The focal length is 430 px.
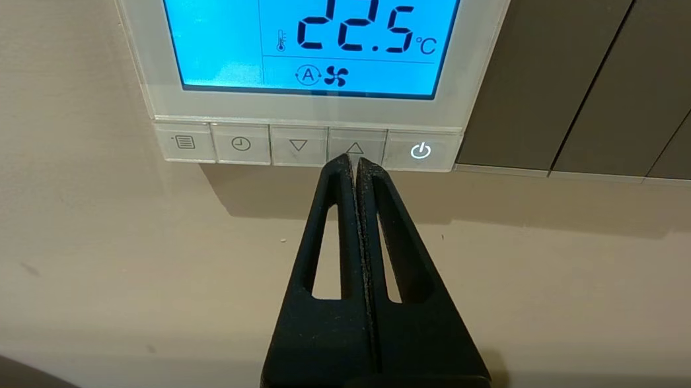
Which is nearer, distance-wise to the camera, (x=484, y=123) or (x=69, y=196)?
(x=484, y=123)

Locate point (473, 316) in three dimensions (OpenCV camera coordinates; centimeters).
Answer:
(6.7, 6.4, 23.2)

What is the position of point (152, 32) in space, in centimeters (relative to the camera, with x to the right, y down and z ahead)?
(-4.5, -3.8, 9.7)

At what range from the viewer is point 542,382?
0.297 metres

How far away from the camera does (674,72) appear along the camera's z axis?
0.111m

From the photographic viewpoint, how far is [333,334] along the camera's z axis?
0.077 metres

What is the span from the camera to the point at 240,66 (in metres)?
0.104

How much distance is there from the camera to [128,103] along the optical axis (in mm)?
130

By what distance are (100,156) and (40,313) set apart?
5.64 inches

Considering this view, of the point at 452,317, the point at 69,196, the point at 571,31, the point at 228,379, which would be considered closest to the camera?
the point at 452,317

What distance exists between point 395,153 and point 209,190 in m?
0.076

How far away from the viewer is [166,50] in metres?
0.100

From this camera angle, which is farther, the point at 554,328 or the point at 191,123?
the point at 554,328

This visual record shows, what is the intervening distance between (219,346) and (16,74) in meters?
0.190

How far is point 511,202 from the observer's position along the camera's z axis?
16.7 cm

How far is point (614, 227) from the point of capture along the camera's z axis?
179 millimetres

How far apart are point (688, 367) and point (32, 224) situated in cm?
37.1

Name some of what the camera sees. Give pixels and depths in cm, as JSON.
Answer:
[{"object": "lit power button", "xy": [419, 150], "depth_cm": 12.4}, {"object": "up-arrow button", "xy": [355, 146], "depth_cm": 12.2}]
